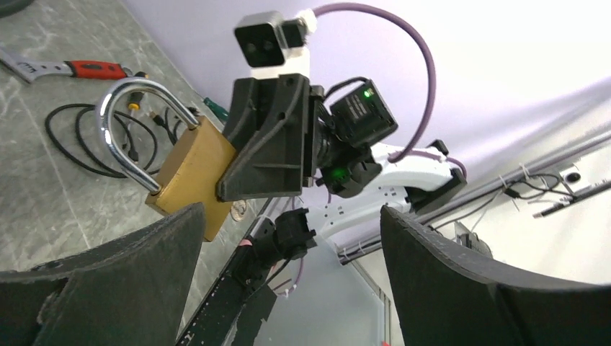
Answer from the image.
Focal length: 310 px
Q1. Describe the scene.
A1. A black robotic gripper with a white arm is at a brass padlock with a silver shackle above a speckled grey surface. Black cables and a tool with a red handle lie on the surface behind it. Two dark gripper fingers show at the bottom edge, and a pale wall and metal rails are on the right.

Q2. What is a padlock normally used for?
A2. Locking things shut

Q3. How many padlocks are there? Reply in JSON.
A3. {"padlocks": 1}

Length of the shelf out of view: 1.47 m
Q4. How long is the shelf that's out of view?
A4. 1.47 m

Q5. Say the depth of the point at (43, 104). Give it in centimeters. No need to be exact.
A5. Maybe 47 centimeters.

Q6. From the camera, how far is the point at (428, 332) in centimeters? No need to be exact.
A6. It's roughly 9 centimeters from the lens.

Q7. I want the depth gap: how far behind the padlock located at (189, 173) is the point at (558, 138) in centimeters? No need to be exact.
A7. The point at (558, 138) is 56 centimeters farther back.

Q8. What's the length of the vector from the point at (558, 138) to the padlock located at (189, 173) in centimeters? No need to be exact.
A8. roughly 89 centimeters

